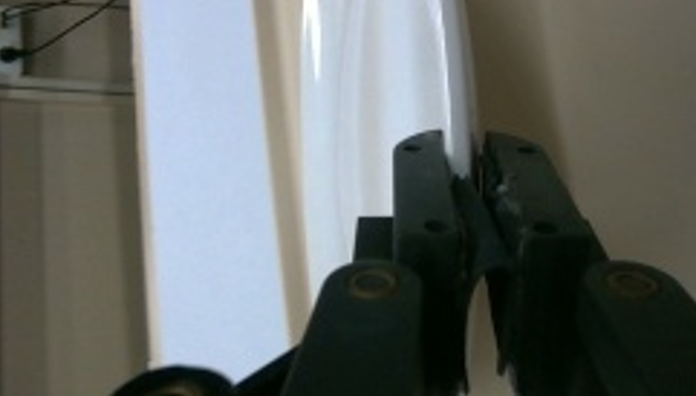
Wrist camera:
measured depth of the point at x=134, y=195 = 154.3 cm
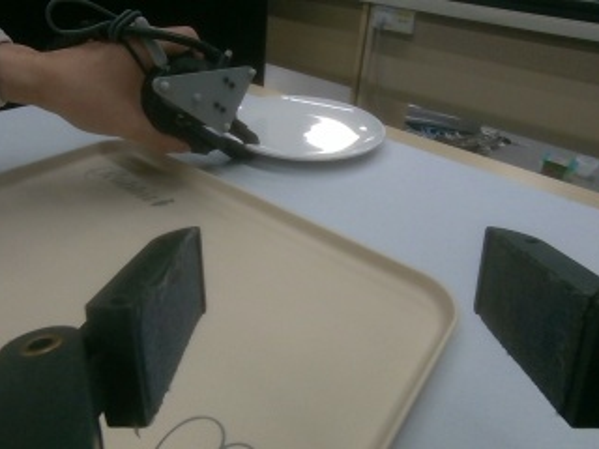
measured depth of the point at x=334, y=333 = 23.9 cm
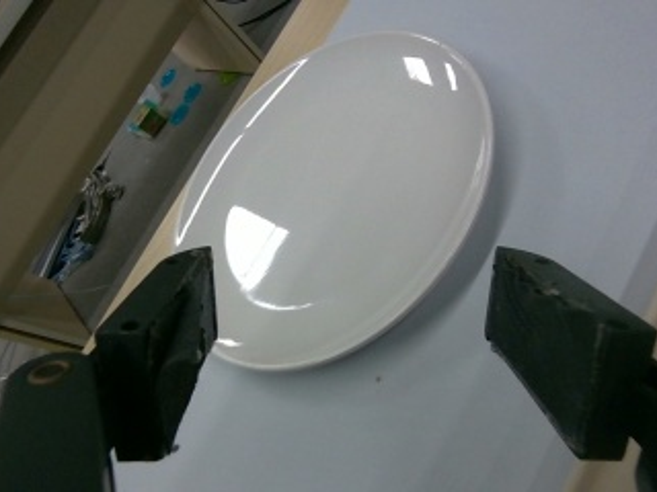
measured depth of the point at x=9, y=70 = 101.1 cm
